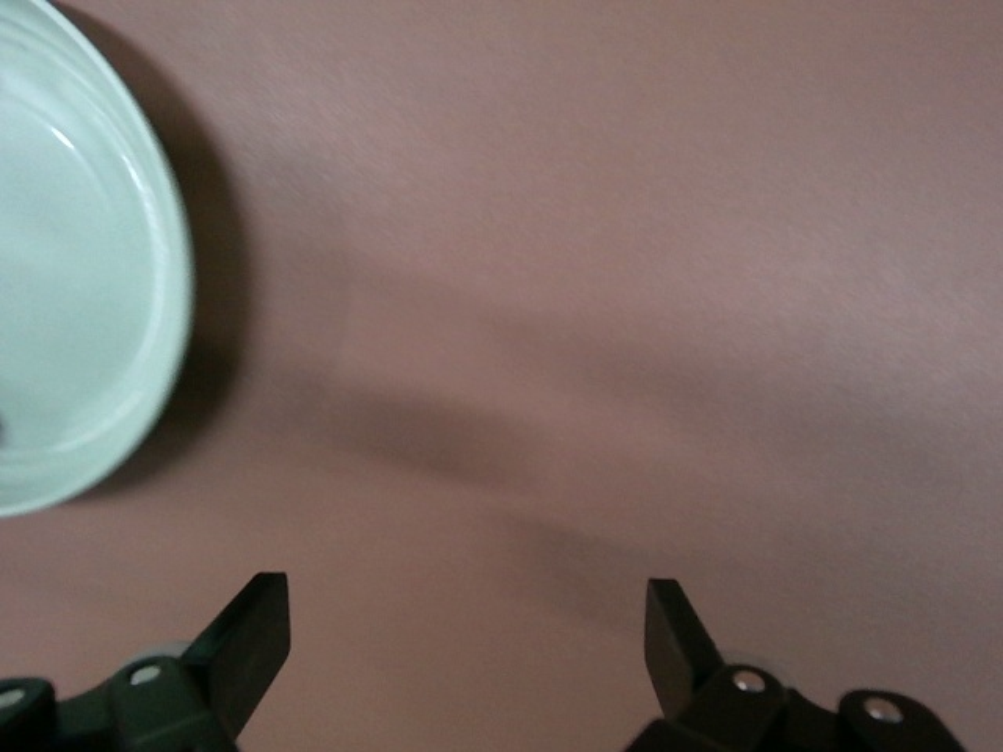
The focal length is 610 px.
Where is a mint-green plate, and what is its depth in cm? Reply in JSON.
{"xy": [96, 259], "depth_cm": 22.7}
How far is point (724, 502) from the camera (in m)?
0.239
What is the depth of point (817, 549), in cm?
24.1
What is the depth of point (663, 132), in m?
0.210
